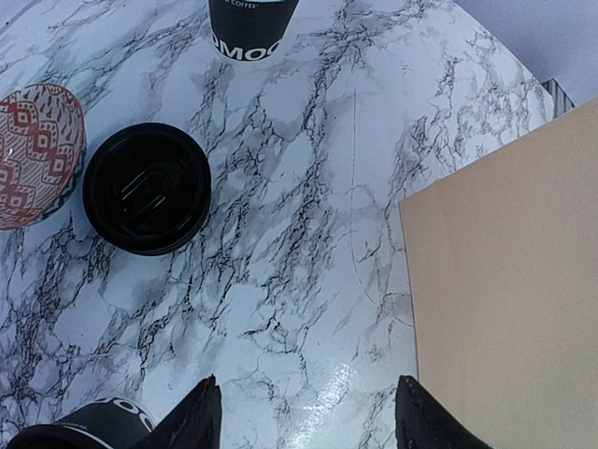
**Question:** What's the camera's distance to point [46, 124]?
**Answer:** Roughly 197 mm from the viewpoint.

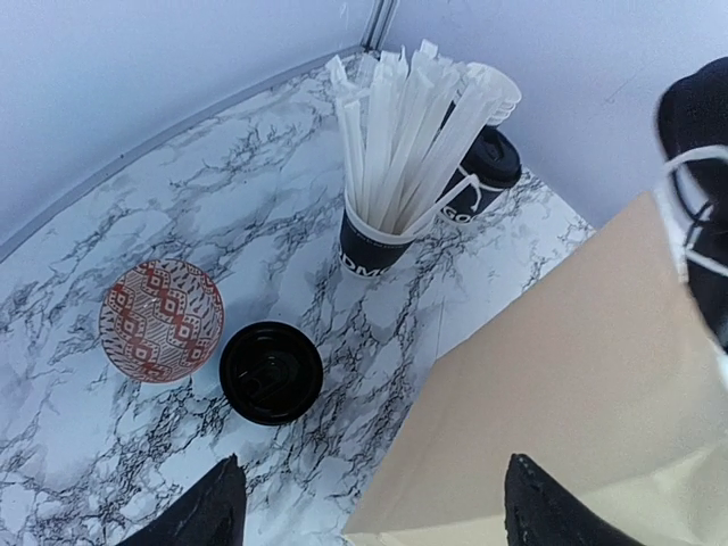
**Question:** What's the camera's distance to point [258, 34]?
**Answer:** Roughly 480 mm from the viewpoint.

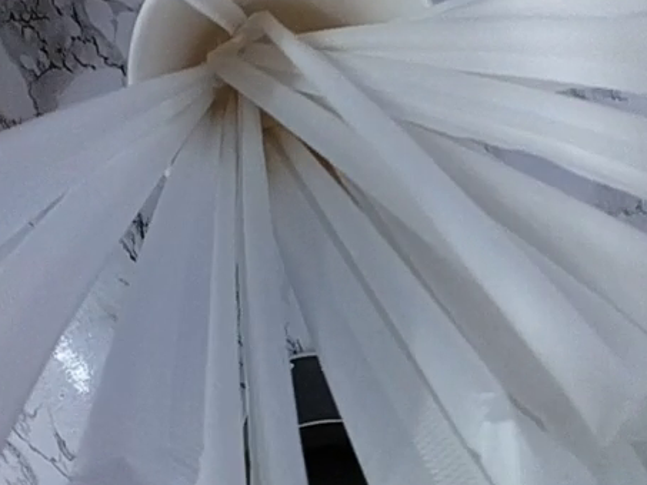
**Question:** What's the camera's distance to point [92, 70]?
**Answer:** Roughly 220 mm from the viewpoint.

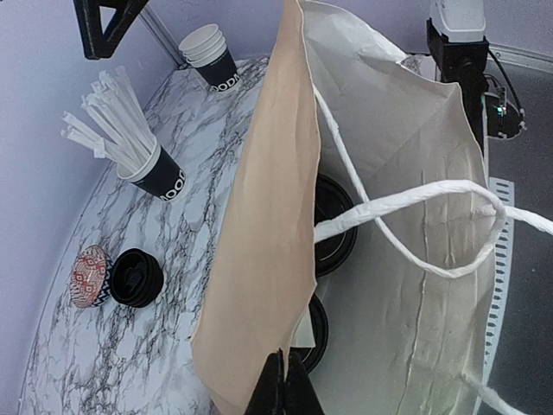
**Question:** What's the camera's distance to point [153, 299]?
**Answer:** Roughly 403 mm from the viewpoint.

